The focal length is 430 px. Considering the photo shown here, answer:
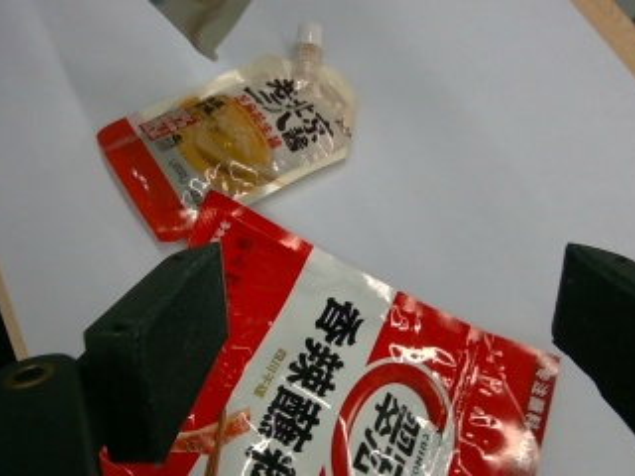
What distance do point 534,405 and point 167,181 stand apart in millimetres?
239

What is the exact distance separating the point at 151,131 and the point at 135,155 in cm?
1.9

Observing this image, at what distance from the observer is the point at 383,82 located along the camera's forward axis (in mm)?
322

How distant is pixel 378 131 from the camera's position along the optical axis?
0.30 metres

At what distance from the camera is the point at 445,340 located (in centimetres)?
24.8

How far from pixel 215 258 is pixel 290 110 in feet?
0.69

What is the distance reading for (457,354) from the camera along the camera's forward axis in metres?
0.24

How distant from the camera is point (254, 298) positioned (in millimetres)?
227

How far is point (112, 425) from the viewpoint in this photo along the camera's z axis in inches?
2.56

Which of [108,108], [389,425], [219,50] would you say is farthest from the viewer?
[219,50]

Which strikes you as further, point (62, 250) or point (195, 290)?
point (62, 250)

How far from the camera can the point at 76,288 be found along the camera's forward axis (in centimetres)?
23.9

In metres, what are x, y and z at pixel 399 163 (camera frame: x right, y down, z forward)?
(0.058, -0.052, 0.296)

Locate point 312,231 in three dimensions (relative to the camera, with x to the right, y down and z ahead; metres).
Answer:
(-0.002, -0.004, 0.268)

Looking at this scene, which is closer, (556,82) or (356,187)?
(356,187)

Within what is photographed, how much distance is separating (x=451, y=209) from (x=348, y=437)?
6.23 inches

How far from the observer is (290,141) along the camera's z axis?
275 millimetres
